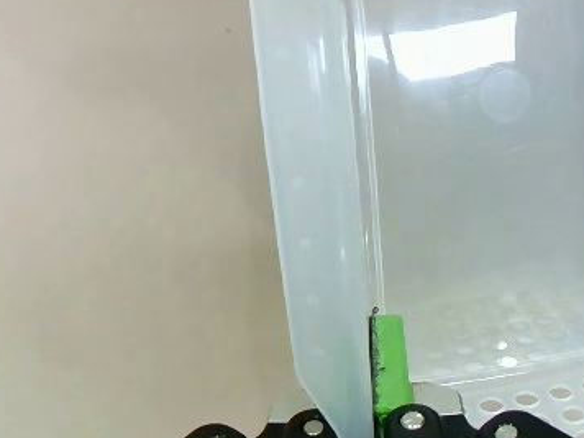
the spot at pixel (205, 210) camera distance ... 8.2 inches
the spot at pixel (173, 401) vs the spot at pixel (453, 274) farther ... the spot at pixel (173, 401)
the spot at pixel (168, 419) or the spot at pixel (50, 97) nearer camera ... the spot at pixel (50, 97)
